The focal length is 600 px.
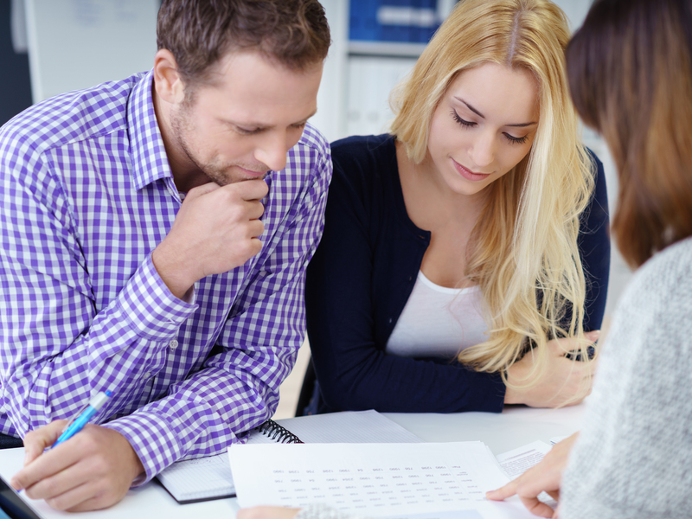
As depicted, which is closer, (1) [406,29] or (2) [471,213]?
(2) [471,213]

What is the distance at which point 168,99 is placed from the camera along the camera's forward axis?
0.92 metres

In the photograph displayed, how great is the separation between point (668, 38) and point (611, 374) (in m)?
0.31

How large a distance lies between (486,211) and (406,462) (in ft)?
2.19

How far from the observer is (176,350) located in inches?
39.8

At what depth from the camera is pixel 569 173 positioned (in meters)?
1.22

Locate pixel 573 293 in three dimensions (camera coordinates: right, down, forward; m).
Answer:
(0.47, 0.07, 1.24)

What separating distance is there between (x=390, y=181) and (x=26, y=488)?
2.77 feet

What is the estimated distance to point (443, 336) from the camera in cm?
130

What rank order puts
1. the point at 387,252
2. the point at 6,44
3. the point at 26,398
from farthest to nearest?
the point at 6,44 > the point at 387,252 > the point at 26,398

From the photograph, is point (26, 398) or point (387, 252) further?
point (387, 252)

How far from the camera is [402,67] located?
2896 mm

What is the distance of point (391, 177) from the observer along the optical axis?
1.26m

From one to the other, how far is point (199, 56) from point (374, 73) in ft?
7.19

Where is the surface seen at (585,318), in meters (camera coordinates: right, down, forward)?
(0.53, 0.13, 1.34)

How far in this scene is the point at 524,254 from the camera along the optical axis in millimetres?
1229

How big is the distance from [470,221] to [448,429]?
492 mm

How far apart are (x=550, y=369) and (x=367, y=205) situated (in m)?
0.48

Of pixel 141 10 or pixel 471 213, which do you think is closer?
pixel 471 213

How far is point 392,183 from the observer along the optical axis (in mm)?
1260

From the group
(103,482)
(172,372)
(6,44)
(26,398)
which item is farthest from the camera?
(6,44)

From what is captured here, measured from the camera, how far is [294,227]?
1112 mm

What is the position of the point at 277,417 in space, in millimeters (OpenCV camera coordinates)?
(-259, 596, 2277)
